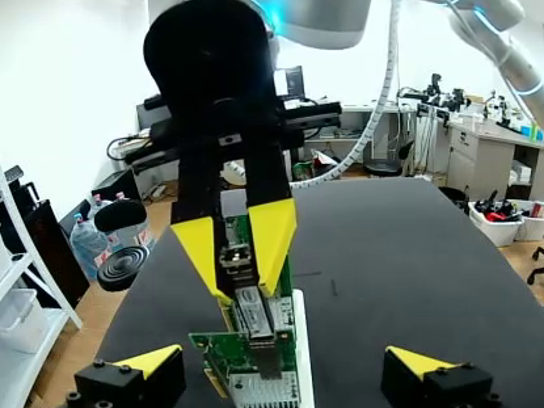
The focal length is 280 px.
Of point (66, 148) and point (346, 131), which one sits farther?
point (346, 131)

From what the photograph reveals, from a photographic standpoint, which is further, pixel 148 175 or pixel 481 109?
pixel 148 175

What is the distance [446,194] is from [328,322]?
6.314 ft

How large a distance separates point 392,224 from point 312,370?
34.9 cm

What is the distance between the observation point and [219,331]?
330 mm

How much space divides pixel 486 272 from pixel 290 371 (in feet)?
1.302

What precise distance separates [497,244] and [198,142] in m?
2.096

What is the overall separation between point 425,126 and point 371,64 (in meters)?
0.885

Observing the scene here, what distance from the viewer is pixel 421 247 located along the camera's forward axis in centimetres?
43.6

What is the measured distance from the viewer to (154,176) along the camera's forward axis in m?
3.268

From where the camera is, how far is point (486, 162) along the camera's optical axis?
151.2 centimetres

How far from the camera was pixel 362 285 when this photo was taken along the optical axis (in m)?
0.375

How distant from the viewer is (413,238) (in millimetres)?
462

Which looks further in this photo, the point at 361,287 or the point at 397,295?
the point at 361,287

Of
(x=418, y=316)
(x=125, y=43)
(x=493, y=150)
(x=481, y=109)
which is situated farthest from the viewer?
(x=125, y=43)

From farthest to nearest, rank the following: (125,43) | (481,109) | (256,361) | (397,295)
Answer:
(125,43) > (481,109) > (397,295) > (256,361)

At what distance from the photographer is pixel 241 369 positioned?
0.543 feet

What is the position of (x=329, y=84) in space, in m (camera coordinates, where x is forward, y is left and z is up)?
(2.714, -0.592, 1.294)

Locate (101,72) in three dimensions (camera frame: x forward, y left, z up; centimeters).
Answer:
(224.1, 174.9, 144.5)

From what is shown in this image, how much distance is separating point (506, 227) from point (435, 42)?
2.195 metres

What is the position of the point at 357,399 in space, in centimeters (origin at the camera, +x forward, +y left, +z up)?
(22.0, -8.7, -19.6)

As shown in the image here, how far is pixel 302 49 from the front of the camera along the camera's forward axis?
260.1 centimetres

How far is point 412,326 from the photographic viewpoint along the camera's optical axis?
0.293 m
